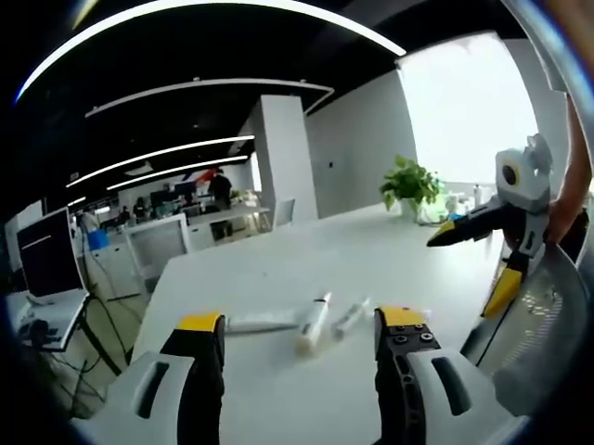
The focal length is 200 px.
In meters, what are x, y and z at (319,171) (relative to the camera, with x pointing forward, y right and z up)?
(3.971, 0.390, 1.039)

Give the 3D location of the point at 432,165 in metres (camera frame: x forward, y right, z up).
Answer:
(2.025, 1.663, 0.721)

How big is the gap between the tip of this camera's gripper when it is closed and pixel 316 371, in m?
0.230

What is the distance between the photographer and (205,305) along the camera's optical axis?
47.9 cm

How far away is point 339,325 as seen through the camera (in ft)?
1.057

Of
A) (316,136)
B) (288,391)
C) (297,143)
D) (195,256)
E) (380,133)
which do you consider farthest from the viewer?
(316,136)

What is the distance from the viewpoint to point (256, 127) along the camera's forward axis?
3.079 metres

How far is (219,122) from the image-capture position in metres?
3.723

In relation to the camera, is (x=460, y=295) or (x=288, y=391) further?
(x=460, y=295)

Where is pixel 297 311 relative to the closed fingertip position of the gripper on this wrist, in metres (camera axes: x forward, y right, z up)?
(0.305, -0.005, -0.157)

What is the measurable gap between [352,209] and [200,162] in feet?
14.639

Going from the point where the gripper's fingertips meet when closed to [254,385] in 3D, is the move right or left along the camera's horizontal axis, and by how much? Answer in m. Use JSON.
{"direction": "left", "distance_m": 0.071}

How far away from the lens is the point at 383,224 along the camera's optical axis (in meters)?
1.010

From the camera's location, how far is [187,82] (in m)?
1.815

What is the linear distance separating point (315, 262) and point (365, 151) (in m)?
2.719

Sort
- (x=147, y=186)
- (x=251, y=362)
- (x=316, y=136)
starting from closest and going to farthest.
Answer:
1. (x=251, y=362)
2. (x=316, y=136)
3. (x=147, y=186)

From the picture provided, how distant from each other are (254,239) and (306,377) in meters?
0.929

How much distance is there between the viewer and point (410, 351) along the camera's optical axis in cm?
6.1

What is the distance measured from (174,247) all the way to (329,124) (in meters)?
3.393

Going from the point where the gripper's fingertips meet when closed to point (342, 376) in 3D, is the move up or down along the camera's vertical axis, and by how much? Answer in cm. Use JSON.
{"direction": "down", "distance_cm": 18.8}

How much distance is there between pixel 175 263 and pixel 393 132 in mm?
2891

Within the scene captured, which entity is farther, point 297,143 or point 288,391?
point 297,143

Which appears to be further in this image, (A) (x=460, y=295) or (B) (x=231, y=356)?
(A) (x=460, y=295)

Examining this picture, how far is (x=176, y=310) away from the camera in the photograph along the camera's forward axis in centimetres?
45.3

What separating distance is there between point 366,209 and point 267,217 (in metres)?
1.674

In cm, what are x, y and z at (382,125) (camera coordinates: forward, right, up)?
(248.0, 120.9, 142.7)

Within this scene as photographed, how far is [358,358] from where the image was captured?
0.262 metres
